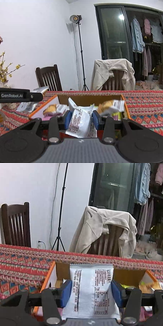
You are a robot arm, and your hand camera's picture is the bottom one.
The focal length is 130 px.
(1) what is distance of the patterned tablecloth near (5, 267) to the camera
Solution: 18.0 in.
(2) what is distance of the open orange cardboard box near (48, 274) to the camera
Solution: 13.3 in.
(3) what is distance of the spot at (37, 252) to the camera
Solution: 24.8 in.
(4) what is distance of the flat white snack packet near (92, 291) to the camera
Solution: 5.4 in.
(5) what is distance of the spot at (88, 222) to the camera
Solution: 45.5 in.
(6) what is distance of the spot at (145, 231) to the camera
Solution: 129.8 in.
